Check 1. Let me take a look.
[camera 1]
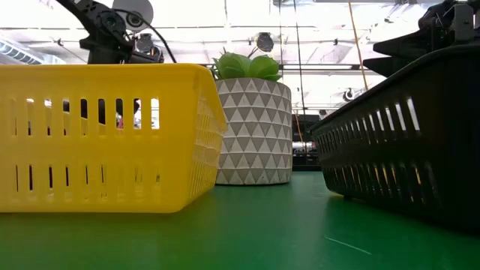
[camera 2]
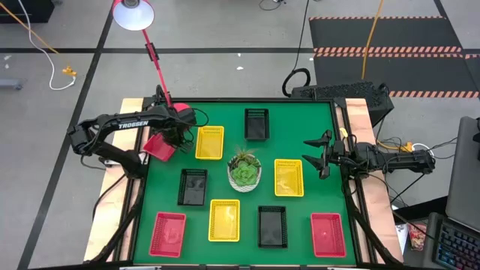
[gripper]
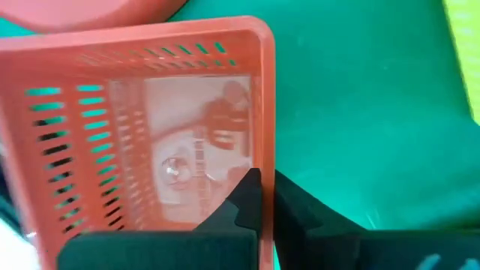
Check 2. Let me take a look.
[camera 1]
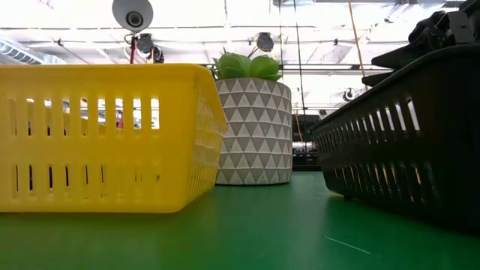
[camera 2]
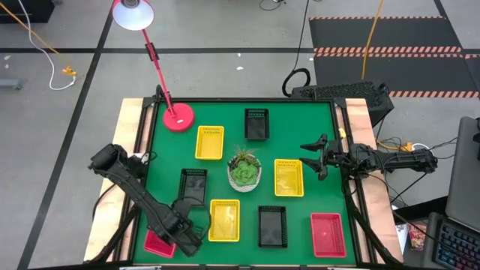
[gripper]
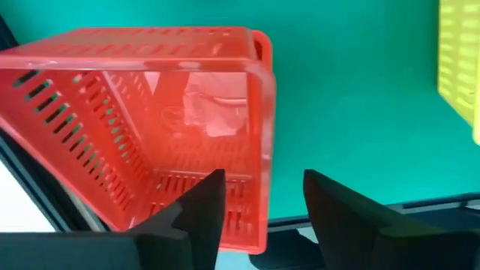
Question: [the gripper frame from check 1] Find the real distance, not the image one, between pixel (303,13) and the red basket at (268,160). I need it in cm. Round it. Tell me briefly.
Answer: Close to 9 centimetres.

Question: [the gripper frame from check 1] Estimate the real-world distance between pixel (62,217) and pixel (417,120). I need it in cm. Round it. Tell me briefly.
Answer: Roughly 21 centimetres.

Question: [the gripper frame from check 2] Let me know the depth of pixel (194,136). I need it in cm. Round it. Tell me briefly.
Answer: Looks like 22 centimetres.

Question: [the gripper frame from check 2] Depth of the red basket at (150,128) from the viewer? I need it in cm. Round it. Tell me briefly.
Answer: It's about 21 centimetres away.

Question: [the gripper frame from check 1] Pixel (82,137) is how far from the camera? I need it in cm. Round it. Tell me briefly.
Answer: Roughly 14 centimetres.

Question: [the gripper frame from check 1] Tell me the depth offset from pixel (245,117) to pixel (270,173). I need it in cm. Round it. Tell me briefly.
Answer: Around -7 centimetres, I think.

